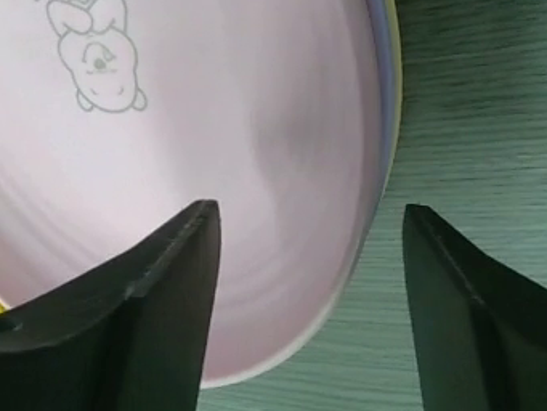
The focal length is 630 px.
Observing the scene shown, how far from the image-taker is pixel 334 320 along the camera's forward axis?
22.6 cm

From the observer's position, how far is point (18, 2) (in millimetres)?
195

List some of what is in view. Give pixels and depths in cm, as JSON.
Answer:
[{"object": "pink plate", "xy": [95, 28], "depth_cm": 18.7}]

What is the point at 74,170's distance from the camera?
0.726 ft

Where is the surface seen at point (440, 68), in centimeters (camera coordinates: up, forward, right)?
(3.7, 16.4, 4.5)

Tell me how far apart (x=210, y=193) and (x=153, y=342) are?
3.93 inches

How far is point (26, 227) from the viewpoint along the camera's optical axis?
0.24 meters

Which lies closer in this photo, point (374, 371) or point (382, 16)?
point (382, 16)

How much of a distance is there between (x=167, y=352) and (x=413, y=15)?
0.352 ft

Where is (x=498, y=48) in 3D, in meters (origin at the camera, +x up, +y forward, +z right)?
(0.040, 0.155, 0.058)

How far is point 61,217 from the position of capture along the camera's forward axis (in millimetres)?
234

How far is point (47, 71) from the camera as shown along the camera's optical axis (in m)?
0.20

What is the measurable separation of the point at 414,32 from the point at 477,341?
0.347 ft

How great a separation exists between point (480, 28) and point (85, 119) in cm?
12.7

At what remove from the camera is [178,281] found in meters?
0.11

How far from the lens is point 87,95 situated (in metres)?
0.20

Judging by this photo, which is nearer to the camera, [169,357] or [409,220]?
[169,357]

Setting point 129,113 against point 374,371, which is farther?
point 374,371
